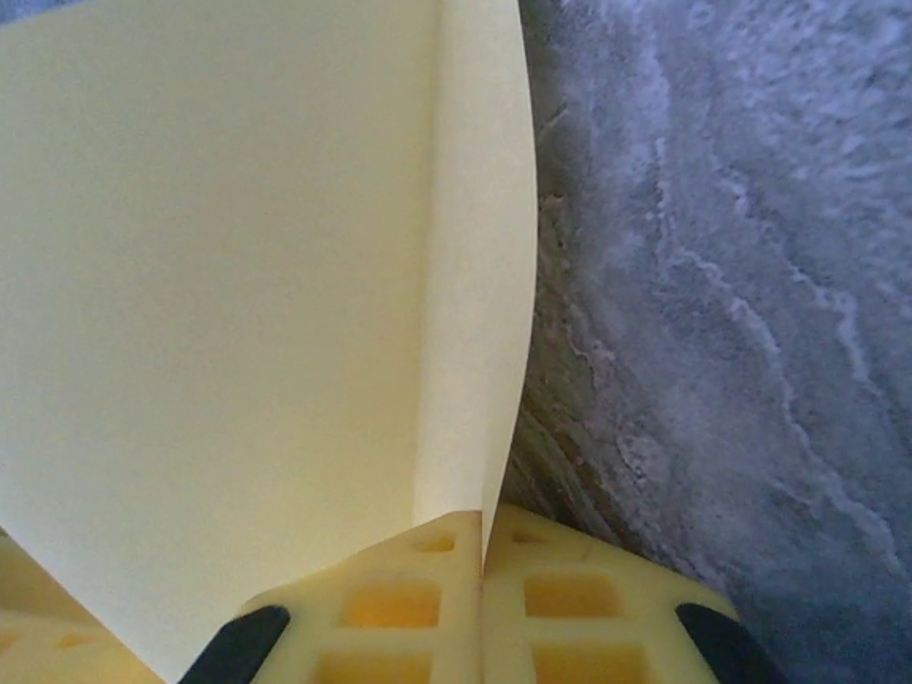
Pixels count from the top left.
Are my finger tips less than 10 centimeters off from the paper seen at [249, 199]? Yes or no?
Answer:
yes
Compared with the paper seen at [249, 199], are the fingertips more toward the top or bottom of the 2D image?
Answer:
bottom
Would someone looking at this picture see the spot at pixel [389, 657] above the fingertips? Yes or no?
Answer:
no
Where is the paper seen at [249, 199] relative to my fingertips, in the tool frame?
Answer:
3.3 centimeters left, 4.8 centimeters up and 1.6 centimeters forward
